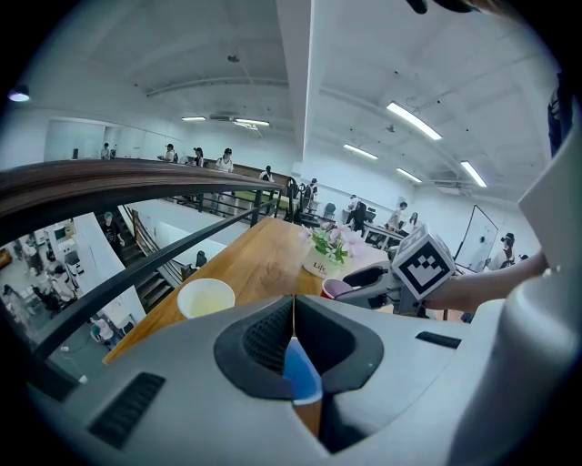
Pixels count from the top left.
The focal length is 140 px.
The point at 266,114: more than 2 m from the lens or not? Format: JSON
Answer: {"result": true}
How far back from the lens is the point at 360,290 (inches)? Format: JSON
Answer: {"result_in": 7.9}
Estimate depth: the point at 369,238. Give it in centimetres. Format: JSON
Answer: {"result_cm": 302.2}
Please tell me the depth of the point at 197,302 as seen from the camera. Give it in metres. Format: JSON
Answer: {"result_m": 0.158}
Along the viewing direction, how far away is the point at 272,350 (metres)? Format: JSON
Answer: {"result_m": 0.076}
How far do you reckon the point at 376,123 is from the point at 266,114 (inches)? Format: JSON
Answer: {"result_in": 135.8}
